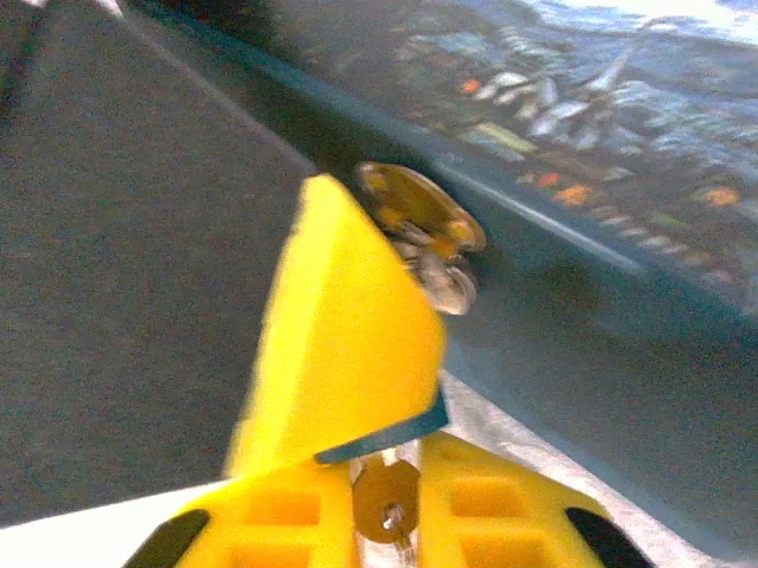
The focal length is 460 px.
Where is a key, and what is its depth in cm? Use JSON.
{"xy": [384, 507], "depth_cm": 7.7}
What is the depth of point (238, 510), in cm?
6.6
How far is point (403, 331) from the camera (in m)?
0.067
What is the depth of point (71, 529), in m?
0.156
